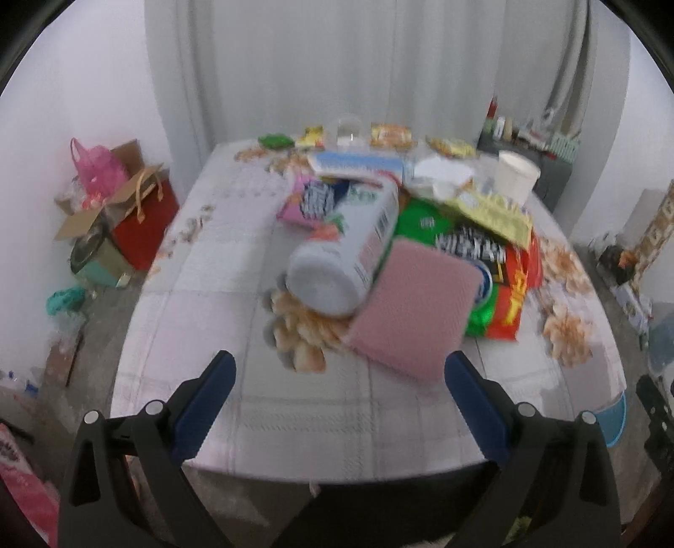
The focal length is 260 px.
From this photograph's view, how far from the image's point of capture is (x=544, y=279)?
0.242 m

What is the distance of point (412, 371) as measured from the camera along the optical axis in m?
0.177

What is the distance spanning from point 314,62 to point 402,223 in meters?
0.976

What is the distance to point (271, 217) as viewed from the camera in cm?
31.6

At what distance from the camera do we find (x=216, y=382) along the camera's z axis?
8.5cm

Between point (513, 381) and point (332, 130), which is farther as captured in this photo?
point (332, 130)

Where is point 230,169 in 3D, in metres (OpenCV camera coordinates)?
(-0.202, -0.216, 0.429)

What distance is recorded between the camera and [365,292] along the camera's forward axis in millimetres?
197

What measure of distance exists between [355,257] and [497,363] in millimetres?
150

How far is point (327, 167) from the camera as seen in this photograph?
0.354 m

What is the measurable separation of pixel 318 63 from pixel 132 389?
3.819ft

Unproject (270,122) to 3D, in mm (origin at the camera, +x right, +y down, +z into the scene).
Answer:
(-297, -717, 967)

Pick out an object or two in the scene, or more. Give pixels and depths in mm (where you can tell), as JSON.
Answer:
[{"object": "printed label", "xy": [349, 249], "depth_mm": 185}, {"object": "worktop", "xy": [261, 404], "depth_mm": 168}, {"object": "pink plastic bag", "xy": [98, 167]}, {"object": "open brown cardboard box", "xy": [91, 214]}, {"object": "flat pink rectangular sponge", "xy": [415, 307], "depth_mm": 187}, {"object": "pale yellow snack packet", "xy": [493, 210], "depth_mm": 226}]

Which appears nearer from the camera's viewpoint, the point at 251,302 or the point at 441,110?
the point at 251,302

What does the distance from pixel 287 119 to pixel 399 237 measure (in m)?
1.007

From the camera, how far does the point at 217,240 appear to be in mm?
288

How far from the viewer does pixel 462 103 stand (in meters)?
0.836

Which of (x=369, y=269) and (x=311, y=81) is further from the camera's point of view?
(x=311, y=81)
